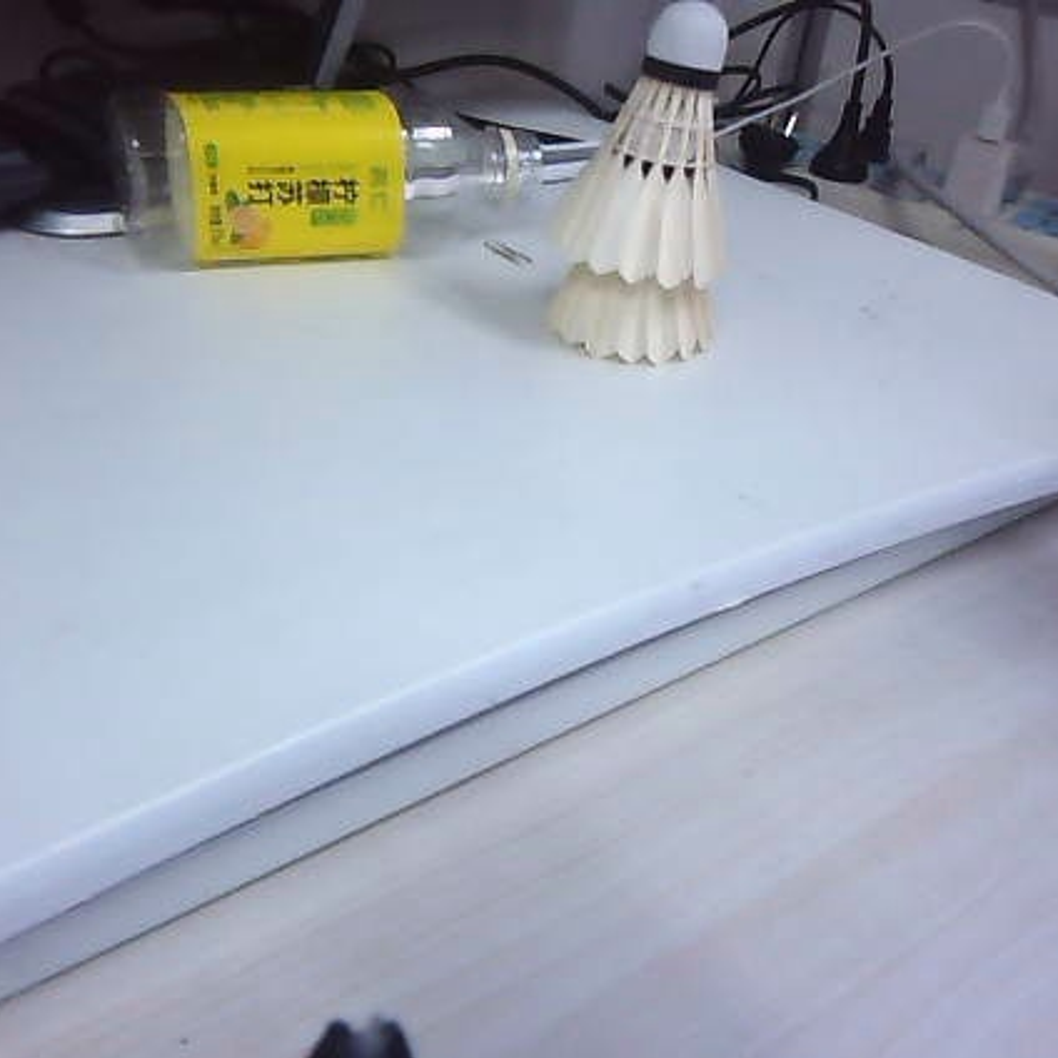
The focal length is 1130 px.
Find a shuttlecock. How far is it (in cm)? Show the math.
Pixel: (640, 225)
Endpoints: (580, 175), (714, 182)
Apparent size = sqrt((714 - 580)**2 + (182 - 175)**2) = 134 px
Physical size ~ 4.7 cm
Depth = focal length * physical size / apparent size = 1130 * 4.7 / 134 = 39.6 cm
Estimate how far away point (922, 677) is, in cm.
37.5
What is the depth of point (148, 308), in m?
0.412
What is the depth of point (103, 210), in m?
0.463
